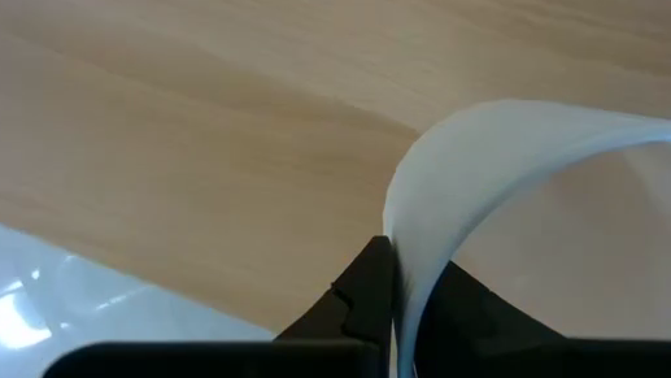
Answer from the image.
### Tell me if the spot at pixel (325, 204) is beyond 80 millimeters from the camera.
yes

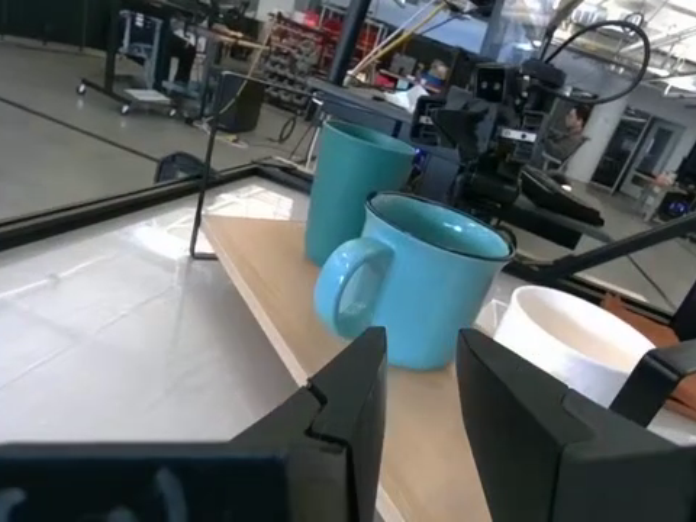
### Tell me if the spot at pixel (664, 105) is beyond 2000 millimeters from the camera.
yes

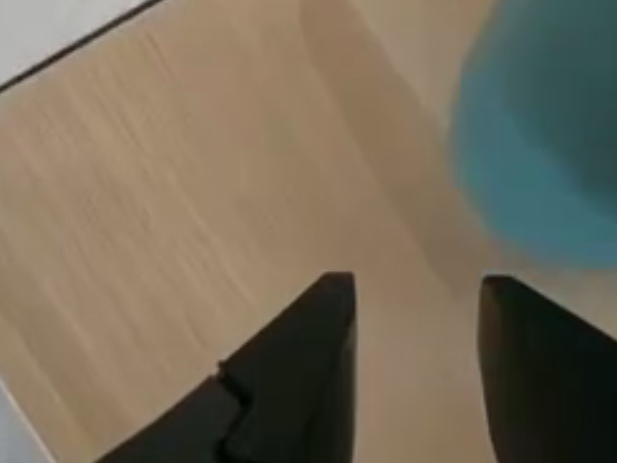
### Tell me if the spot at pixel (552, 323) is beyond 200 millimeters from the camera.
no

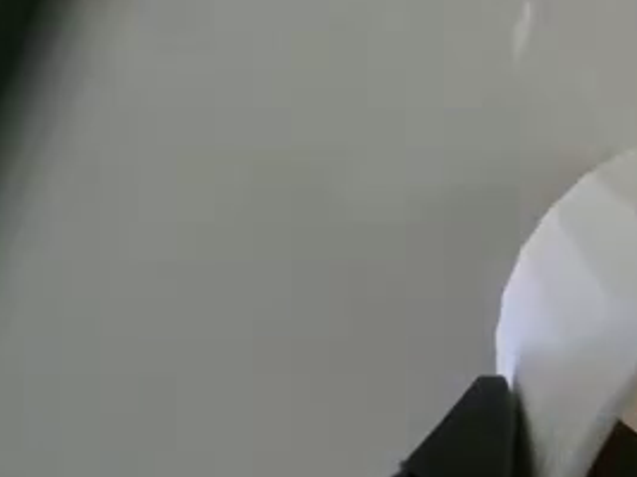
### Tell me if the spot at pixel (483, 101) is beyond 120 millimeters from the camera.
yes

